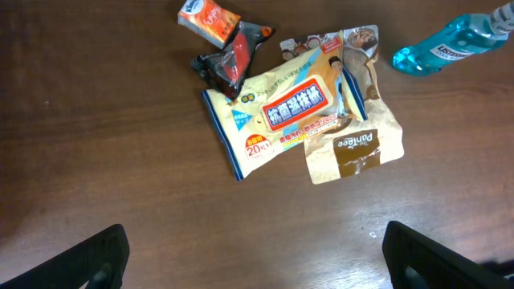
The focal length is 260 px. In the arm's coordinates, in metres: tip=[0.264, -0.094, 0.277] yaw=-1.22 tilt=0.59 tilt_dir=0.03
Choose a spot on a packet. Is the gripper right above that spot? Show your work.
Packet: pixel (211, 21)
Spot straight below the gripper: (215, 187)
Error right in the image: about -0.013 m
Error up in the image: about 0.229 m
Image right, in the arm's axes = (cos(yaw), sin(yaw)) = (cos(-1.22), sin(-1.22)) = (0.344, -0.939)
Image up, in the arm's axes = (-sin(yaw), cos(yaw)) = (0.939, 0.344)
Move = error right * image right + error up * image up = -0.013 * (0.344, -0.939) + 0.229 * (0.939, 0.344) = (0.211, 0.091) m
New position = tip + move = (0.264, -0.094) + (0.211, 0.091) = (0.475, -0.003) m
Distance to move = sqrt(0.211^2 + 0.091^2) = 0.230 m
Lined up (within 0.02 m)? 0.230 >= 0.02, so no
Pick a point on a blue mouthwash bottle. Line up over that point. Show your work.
Blue mouthwash bottle: pixel (475, 34)
Spot straight below the gripper: (215, 187)
Error right in the image: about 0.309 m
Error up in the image: about 0.195 m
Image right, in the arm's axes = (cos(yaw), sin(yaw)) = (cos(-1.22), sin(-1.22)) = (0.344, -0.939)
Image up, in the arm's axes = (-sin(yaw), cos(yaw)) = (0.939, 0.344)
Move = error right * image right + error up * image up = 0.309 * (0.344, -0.939) + 0.195 * (0.939, 0.344) = (0.289, -0.223) m
New position = tip + move = (0.264, -0.094) + (0.289, -0.223) = (0.553, -0.317) m
Distance to move = sqrt(0.289^2 + (-0.223)^2) = 0.365 m
Already lined up (within 0.02 m)? 0.365 >= 0.02, so no
